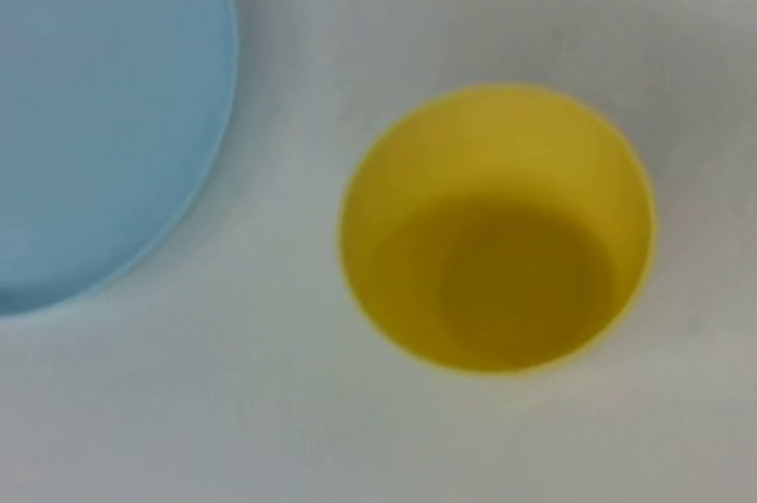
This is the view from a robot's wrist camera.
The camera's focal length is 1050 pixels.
How wide does the hand have to open to take the cup near (495, 231) in centimetres? Round it. Number only.
9
i need the depth for the plate near (14, 100)
[centimetres] Round it. Number only.
42
